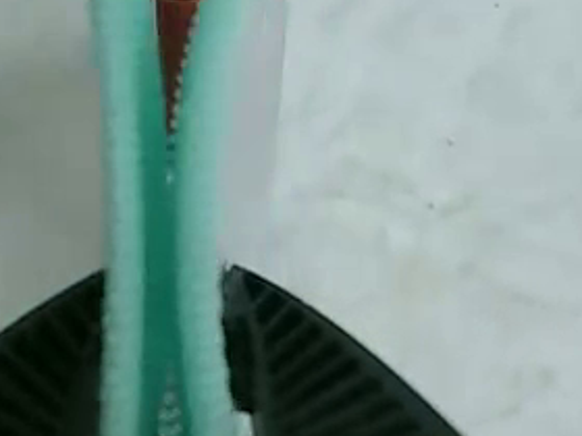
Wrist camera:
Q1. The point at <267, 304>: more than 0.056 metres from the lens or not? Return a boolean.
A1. true

